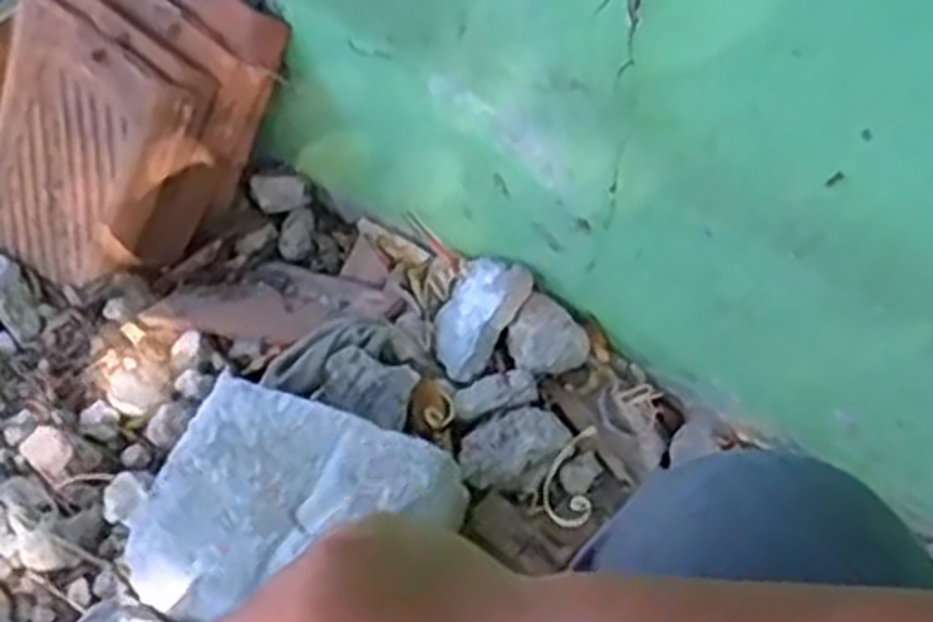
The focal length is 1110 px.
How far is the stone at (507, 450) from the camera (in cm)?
94.1
